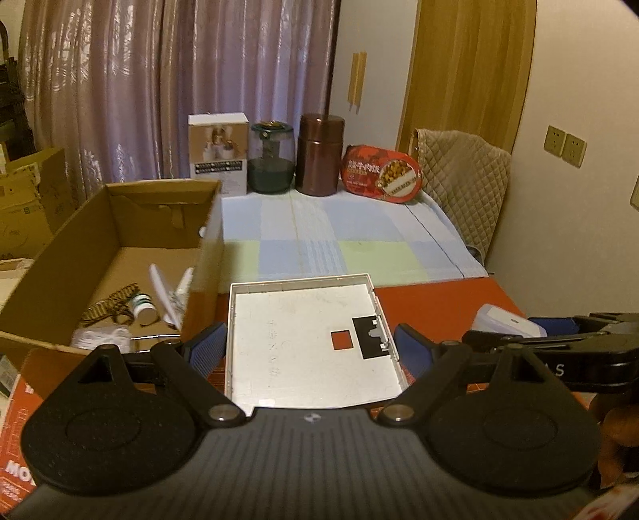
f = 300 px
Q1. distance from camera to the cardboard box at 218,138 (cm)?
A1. 58.7 centimetres

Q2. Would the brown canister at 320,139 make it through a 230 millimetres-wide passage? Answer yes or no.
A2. yes

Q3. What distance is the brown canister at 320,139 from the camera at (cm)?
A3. 65.7 centimetres

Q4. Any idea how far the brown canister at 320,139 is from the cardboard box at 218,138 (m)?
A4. 0.232 metres

